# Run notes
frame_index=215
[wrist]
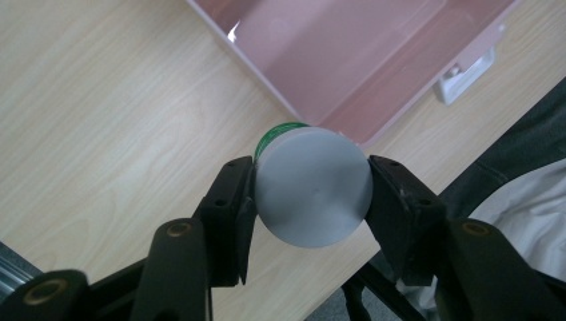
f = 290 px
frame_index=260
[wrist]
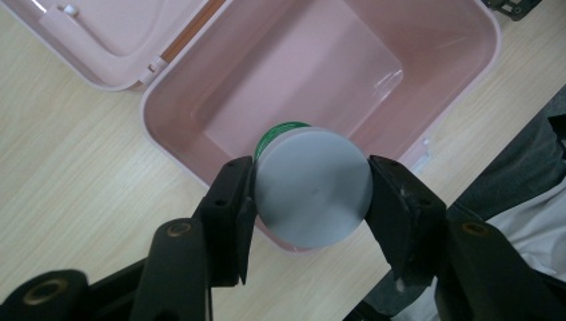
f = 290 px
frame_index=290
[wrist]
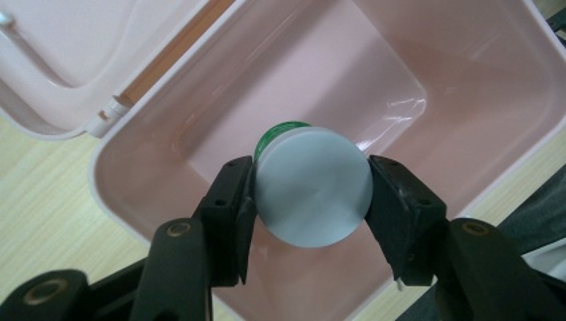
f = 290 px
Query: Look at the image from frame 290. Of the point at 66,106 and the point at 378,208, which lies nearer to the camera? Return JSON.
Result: {"estimate": "point at 378,208"}
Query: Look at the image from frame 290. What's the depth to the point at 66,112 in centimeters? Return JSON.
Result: {"estimate_cm": 14.7}
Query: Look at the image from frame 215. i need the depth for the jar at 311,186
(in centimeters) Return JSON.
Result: {"estimate_cm": 9.3}
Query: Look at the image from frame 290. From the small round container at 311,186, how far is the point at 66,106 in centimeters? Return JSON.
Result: {"estimate_cm": 13.7}
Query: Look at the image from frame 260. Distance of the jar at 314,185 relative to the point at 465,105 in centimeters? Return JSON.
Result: {"estimate_cm": 32.5}
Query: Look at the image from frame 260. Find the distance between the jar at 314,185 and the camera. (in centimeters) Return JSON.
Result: {"estimate_cm": 9.4}
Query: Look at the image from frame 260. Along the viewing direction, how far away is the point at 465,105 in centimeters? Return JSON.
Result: {"estimate_cm": 33.7}
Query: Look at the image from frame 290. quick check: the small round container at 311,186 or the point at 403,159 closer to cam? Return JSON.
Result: {"estimate": "small round container at 311,186"}
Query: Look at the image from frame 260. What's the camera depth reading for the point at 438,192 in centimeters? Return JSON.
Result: {"estimate_cm": 35.1}
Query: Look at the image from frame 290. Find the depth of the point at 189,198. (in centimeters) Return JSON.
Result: {"estimate_cm": 22.1}
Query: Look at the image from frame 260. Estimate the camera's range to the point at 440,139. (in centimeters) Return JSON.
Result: {"estimate_cm": 34.1}
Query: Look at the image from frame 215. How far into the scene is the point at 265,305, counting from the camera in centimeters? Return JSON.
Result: {"estimate_cm": 33.1}
